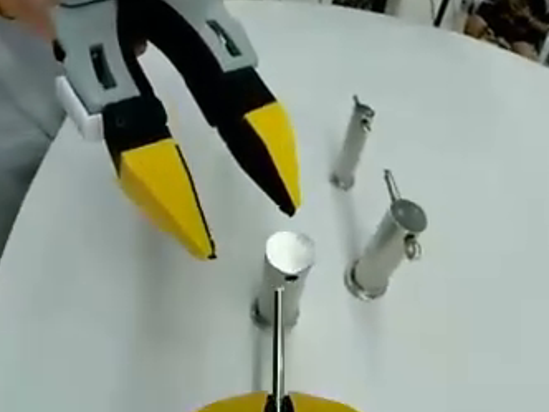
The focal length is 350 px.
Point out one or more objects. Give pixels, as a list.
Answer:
- thin cotter pin (276, 340)

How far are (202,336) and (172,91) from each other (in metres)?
0.23

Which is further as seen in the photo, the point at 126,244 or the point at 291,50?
the point at 291,50

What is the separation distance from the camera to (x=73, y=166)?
9.39 inches

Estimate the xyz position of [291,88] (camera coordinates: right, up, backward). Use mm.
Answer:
(17, 113, -324)

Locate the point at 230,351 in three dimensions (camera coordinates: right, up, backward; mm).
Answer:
(-22, -73, -166)

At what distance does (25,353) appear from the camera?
14.7 cm

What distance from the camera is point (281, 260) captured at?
12.7cm

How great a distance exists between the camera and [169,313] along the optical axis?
17.5 centimetres

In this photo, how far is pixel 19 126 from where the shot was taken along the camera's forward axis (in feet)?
0.88

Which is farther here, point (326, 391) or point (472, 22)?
point (472, 22)

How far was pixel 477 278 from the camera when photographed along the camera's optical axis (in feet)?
0.68

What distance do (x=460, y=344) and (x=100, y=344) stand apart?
0.20 metres

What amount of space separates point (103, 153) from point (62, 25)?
144 mm

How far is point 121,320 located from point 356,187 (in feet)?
0.58

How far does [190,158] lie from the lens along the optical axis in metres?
0.25

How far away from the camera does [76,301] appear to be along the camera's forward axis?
0.17 meters
